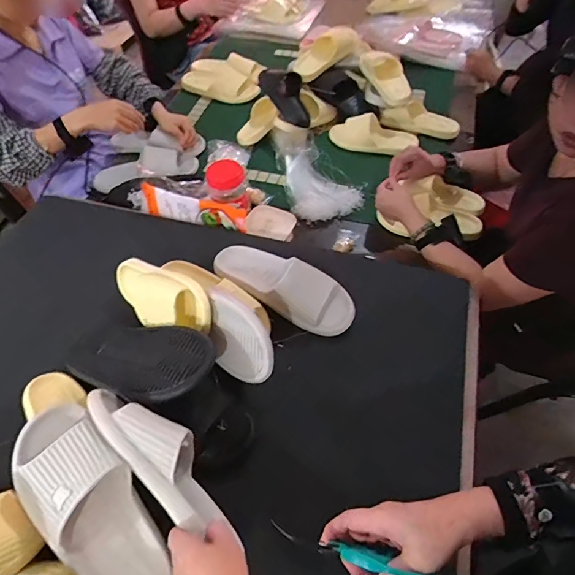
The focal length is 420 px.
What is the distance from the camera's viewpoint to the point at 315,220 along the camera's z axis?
1.061 m

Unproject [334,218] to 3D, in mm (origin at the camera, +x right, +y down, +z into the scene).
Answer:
(119, -175, 1055)

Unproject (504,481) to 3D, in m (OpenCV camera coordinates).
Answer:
(0.212, 0.189, 0.405)

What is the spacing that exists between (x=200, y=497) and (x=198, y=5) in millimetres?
1929

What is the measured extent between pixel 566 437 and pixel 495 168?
959mm

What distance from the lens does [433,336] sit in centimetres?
76.8

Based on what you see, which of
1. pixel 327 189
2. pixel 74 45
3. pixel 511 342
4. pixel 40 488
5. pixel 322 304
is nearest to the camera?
pixel 40 488

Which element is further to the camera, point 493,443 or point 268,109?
point 493,443

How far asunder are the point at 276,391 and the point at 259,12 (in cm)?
176.4

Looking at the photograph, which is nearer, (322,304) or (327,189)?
(322,304)

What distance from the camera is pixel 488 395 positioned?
1.477 meters

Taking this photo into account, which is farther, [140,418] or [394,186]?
[394,186]

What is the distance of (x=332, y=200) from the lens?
41.69 inches

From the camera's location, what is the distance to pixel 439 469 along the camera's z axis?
2.010 ft

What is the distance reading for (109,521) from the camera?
47.8 cm

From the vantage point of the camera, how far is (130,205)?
98.1 cm

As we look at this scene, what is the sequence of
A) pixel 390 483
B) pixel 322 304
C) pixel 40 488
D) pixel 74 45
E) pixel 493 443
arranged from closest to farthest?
pixel 40 488
pixel 390 483
pixel 322 304
pixel 74 45
pixel 493 443

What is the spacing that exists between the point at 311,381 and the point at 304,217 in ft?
1.626

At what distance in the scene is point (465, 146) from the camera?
130.2 centimetres

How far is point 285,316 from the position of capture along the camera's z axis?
73.7 centimetres

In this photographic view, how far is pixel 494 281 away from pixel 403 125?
669 millimetres

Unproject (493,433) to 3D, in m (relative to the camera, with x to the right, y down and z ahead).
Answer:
(0.731, 0.520, 1.476)

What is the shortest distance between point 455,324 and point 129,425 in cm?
57.0
